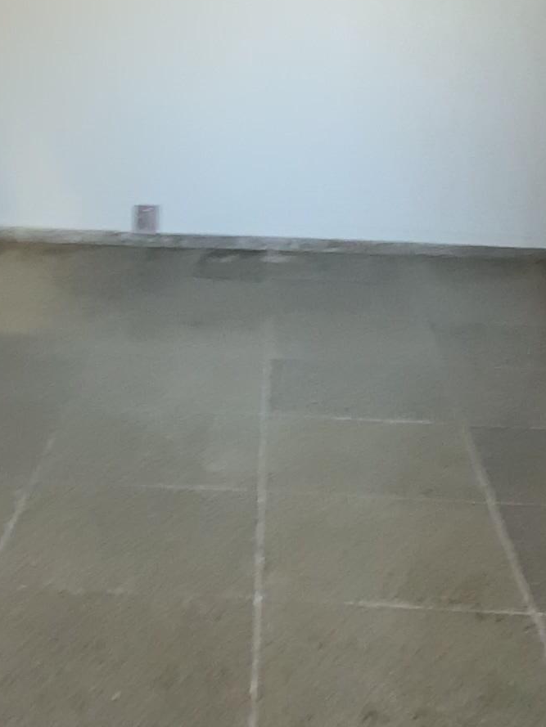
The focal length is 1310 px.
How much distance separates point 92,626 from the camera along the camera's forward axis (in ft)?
10.1

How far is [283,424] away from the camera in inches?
173

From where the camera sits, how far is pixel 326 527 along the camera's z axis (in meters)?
3.64

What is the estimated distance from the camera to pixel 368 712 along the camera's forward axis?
9.17 ft

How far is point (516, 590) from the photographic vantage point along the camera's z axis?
11.0 ft

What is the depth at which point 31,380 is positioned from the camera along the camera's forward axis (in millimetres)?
4681

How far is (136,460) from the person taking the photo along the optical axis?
404 centimetres

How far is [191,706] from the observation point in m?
2.78
